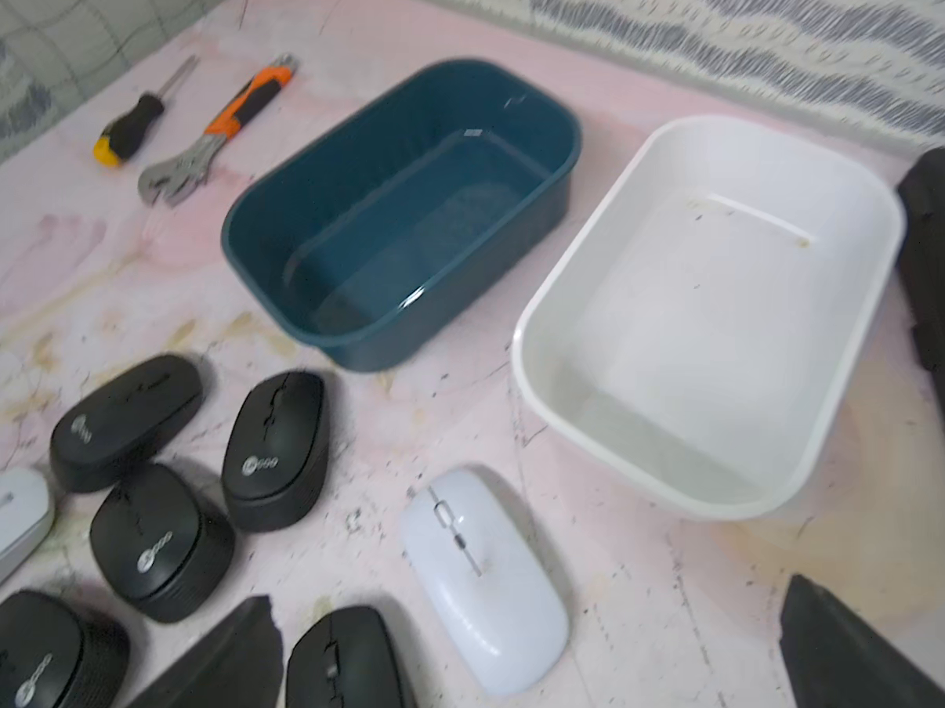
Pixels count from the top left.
Operator: From the wrist camera's view, if the gripper slides right, is it moving toward or away from the black mouse @ [351, 707]?
Robot: Away from.
Operator: Taking the gripper as zero, is the black mouse @ [351, 707]'s sideways error toward the camera's left or right?
Robot: Left.
Operator: With image rows numbered from the top starting at zero, is the row number of the black mouse @ [351, 707] larger than that of the white mouse @ [487, 577]?
Robot: Yes.
Operator: Tearing strips off a print of this image starting at its bottom, which of the black mouse @ [351, 707] or the white mouse @ [487, 577] is torn away first?
Robot: The black mouse.
